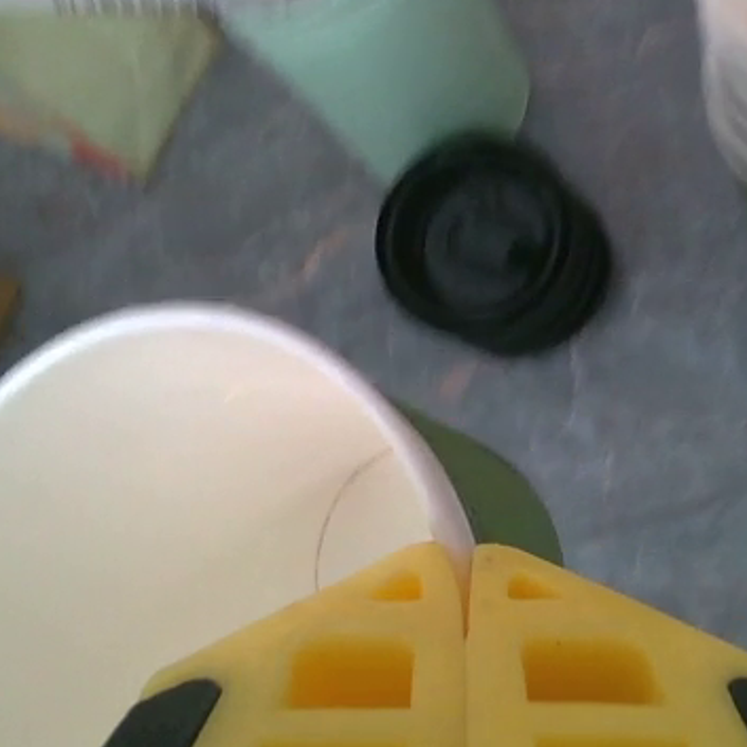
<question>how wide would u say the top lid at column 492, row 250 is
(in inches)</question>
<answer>about 4.1 inches</answer>
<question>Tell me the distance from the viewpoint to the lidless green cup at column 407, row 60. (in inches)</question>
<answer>about 13.9 inches</answer>
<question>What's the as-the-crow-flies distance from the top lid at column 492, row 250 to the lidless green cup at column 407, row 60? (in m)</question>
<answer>about 0.090 meters</answer>
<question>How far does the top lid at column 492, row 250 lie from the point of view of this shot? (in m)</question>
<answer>about 0.370 meters</answer>
